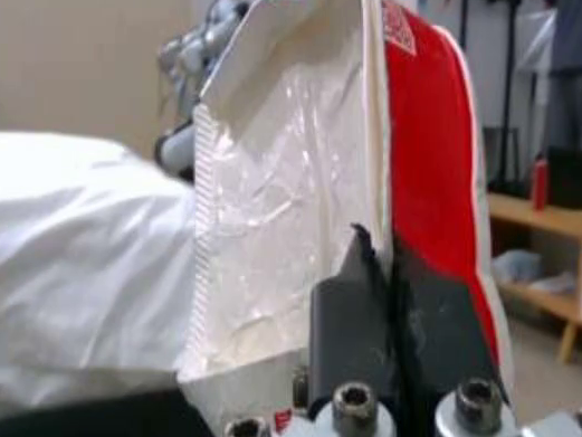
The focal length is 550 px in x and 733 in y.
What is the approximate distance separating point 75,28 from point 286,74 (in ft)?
12.37

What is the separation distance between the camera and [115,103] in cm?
363.3

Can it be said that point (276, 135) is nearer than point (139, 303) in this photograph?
Yes

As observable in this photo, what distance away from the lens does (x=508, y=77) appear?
4335 millimetres

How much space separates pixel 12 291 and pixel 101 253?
110mm

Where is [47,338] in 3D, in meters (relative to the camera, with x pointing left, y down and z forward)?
(0.307, 0.115, 0.708)

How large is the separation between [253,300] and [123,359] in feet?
1.98

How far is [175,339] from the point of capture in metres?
0.75

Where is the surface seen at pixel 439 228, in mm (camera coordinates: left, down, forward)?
(-43, 2, 153)

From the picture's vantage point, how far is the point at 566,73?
244.6cm

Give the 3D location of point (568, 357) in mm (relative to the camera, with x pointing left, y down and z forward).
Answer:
(-944, 354, 1771)

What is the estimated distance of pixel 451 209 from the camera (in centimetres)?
15.7

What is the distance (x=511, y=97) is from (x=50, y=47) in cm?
335.2

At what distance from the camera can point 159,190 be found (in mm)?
838

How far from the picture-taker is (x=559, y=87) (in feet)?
8.04

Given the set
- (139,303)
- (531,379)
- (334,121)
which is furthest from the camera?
(531,379)

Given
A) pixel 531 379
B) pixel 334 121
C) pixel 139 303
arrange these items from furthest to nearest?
pixel 531 379
pixel 139 303
pixel 334 121

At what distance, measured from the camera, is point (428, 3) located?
2794 mm

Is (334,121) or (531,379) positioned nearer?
(334,121)

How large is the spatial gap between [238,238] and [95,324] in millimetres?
601

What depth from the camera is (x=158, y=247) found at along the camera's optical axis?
77.5 centimetres

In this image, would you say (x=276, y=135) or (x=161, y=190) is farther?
(x=161, y=190)

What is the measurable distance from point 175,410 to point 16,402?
0.20 metres
